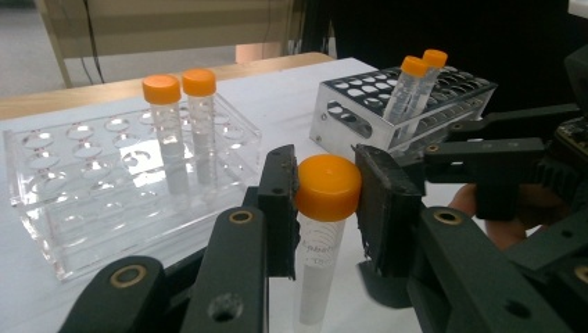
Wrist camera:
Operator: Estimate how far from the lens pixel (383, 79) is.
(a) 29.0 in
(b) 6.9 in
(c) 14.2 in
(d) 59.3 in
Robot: c
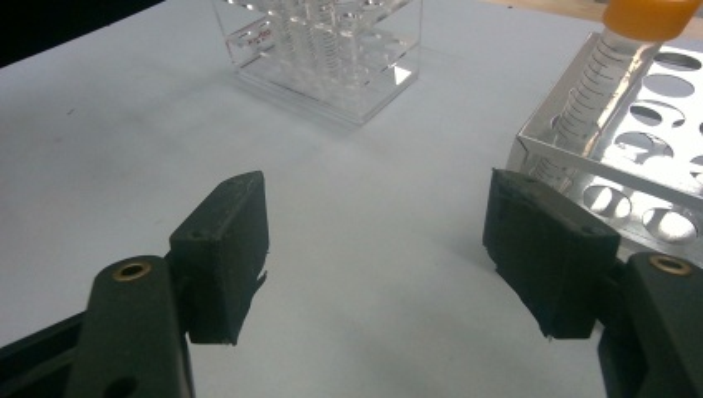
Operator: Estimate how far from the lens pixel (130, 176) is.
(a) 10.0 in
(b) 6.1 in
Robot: a
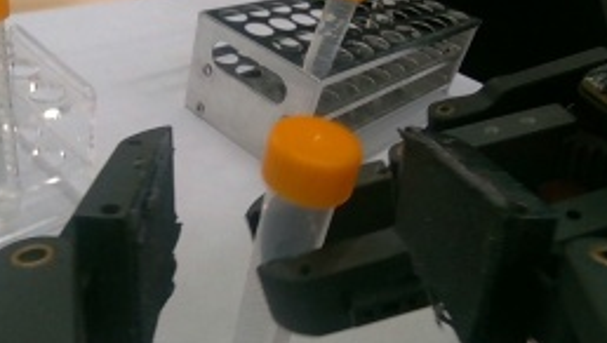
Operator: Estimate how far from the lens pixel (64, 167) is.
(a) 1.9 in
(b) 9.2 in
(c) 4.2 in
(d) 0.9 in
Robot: b
